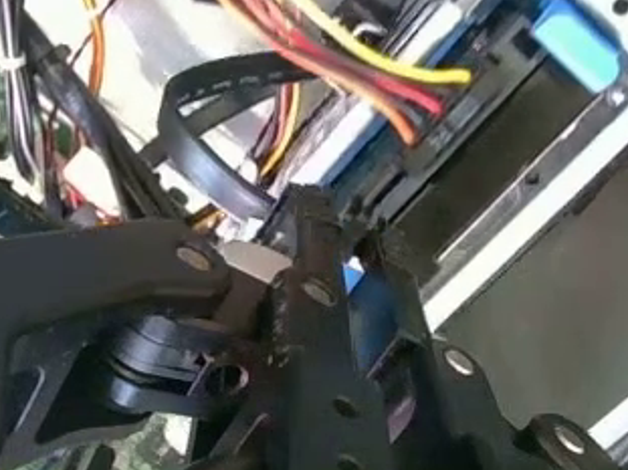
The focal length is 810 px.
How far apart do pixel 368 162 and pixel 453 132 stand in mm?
23

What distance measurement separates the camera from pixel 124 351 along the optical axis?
0.343ft

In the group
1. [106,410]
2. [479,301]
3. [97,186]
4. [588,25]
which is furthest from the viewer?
[479,301]

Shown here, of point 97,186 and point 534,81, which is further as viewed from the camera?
point 97,186

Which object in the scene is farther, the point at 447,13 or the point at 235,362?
the point at 447,13

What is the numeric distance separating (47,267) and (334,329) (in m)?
0.04

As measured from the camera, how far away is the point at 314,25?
162 mm

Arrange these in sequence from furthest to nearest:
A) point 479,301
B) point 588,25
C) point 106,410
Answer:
point 479,301 → point 588,25 → point 106,410

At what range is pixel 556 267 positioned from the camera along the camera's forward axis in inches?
11.18

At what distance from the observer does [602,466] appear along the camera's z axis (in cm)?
11.2

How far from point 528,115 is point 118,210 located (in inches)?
5.47

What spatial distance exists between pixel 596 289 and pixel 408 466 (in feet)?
0.50

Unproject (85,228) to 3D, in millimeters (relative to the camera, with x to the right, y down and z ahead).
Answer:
(-30, -1, 106)

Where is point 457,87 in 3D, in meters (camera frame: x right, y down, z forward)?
(0.026, -0.027, 0.150)

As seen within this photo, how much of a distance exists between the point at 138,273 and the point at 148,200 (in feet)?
0.48

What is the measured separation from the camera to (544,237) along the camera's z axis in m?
0.31

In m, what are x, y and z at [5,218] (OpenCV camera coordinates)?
(-0.114, -0.006, 0.292)

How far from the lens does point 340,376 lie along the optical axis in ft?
0.32

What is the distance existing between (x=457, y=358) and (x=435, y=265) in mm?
43

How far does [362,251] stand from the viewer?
150 mm

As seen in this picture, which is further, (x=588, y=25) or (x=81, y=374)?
(x=588, y=25)

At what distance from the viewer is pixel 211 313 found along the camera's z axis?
0.376ft

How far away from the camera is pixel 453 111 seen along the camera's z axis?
0.15m
